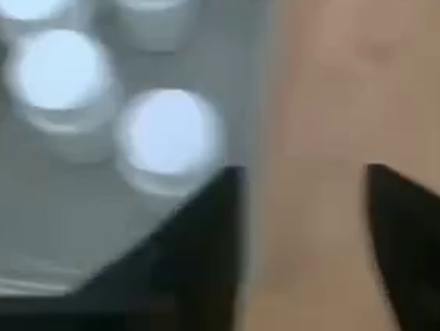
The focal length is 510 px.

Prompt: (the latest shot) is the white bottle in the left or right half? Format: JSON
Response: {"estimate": "left"}

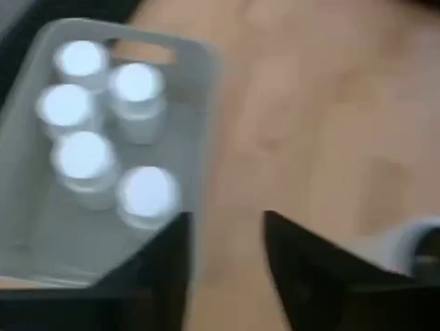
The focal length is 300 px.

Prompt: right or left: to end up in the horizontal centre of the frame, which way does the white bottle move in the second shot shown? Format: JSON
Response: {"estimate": "right"}

